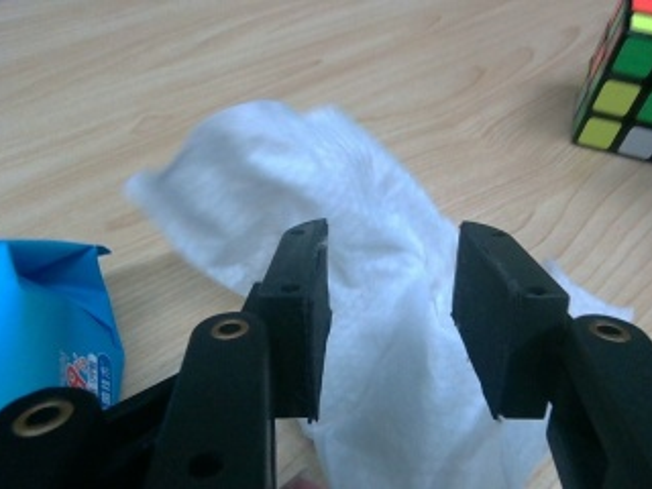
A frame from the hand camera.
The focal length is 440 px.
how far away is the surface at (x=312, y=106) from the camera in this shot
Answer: 23.4 centimeters.
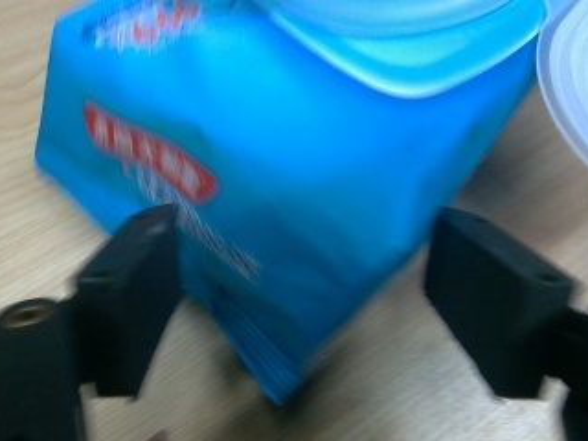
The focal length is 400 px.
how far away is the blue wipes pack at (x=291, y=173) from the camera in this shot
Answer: 9.1 centimeters.
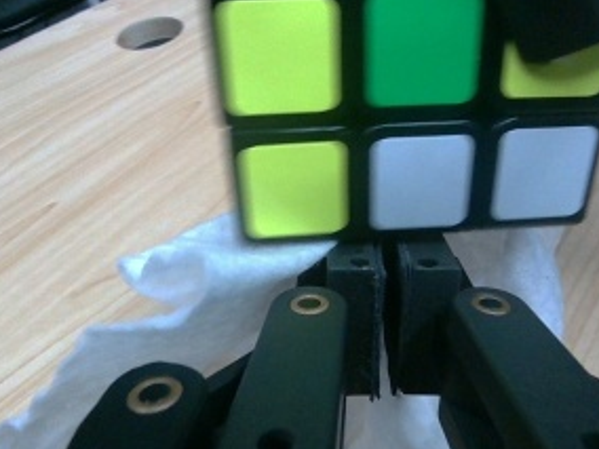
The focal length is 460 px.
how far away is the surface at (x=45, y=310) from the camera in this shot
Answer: 19.4 centimeters.
